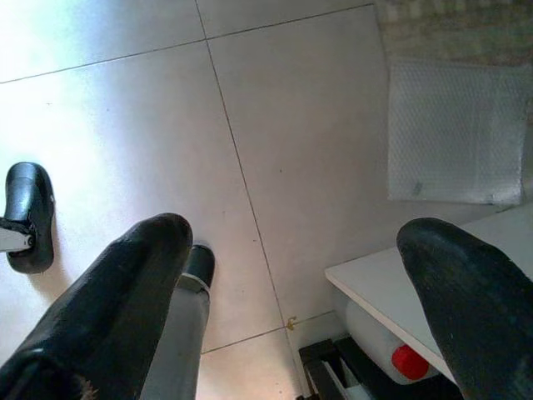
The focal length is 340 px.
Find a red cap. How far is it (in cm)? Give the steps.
Location: (411, 366)
Opposite edges: (395, 351), (424, 375)
Size in pixels = sqrt((424 - 395)^2 + (375 - 351)^2) = 38 px
Real size: about 4.7 cm
Distance = focal length * real size / size in pixels = 340 * 4.7 / 38 = 42.1 cm
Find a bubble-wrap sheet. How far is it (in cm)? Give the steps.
Location: (458, 124)
Opposite edges: (456, 201), (462, 65)
Size in pixels = sqrt((462 - 456)^2 + (201 - 65)^2) = 136 px
Real size: about 26.9 cm
Distance = focal length * real size / size in pixels = 340 * 26.9 / 136 = 67.2 cm
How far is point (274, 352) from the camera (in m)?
0.673
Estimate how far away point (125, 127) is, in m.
0.589
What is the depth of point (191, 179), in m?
0.611
